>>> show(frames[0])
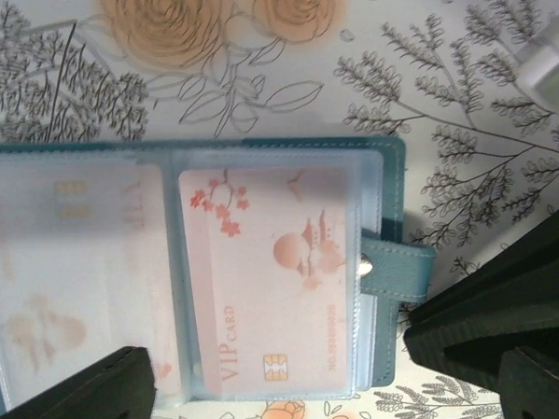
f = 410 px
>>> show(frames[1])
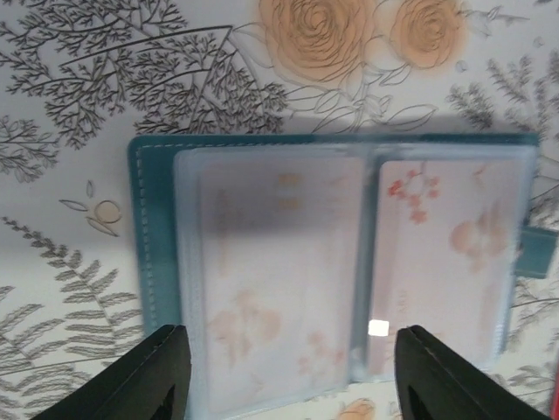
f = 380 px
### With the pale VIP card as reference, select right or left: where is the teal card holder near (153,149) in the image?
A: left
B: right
A

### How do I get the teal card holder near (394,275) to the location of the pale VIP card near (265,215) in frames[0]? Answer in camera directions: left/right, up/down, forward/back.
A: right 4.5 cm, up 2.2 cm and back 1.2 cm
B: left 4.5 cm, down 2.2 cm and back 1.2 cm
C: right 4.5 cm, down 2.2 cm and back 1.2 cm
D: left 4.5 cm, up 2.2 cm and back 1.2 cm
D

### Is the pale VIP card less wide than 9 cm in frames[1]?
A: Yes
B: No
A

